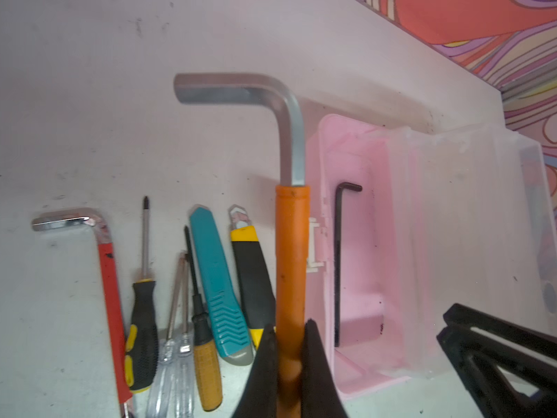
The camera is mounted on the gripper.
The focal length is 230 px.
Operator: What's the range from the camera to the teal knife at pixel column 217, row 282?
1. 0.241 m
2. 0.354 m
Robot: 1.
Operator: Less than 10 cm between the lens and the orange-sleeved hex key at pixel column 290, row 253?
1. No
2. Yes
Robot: 2.
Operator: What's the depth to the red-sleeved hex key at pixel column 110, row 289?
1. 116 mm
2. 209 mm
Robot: 2.
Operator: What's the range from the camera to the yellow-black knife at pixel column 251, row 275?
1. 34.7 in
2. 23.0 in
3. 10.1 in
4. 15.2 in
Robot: 3.
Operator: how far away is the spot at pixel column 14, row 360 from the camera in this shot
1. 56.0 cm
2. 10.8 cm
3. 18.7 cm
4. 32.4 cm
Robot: 3.
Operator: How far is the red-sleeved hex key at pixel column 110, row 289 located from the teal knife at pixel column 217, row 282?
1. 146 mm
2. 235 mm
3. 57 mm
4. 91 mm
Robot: 4.
